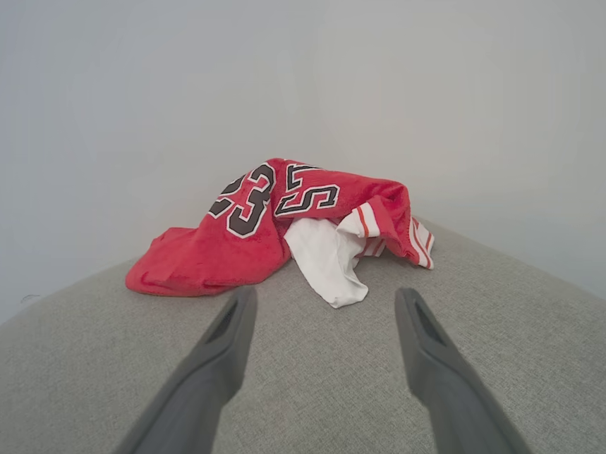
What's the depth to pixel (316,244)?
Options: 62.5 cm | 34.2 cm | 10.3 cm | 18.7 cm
34.2 cm
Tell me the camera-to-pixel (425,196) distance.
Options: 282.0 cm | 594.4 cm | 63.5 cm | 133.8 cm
63.5 cm
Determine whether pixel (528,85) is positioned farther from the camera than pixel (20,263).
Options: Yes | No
No
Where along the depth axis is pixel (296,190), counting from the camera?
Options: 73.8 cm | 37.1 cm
37.1 cm
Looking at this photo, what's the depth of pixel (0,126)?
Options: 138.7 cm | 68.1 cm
68.1 cm
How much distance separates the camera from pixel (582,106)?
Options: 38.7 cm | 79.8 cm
38.7 cm
